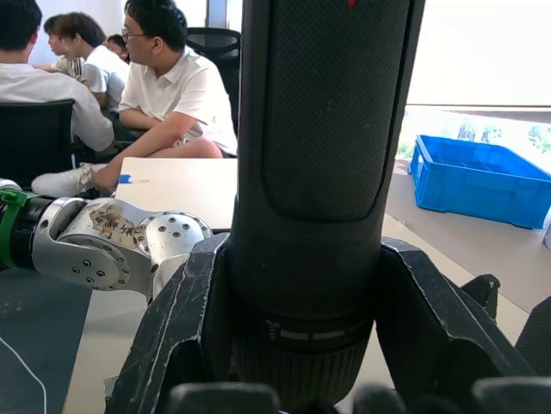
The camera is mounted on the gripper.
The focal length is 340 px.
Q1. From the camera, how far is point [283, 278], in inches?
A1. around 2.8 in

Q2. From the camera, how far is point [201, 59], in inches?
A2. around 49.8 in

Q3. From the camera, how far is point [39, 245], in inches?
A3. around 8.9 in

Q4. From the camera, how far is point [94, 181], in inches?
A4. around 44.5 in

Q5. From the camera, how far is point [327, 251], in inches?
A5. around 2.7 in

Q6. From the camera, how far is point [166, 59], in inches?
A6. around 48.0 in

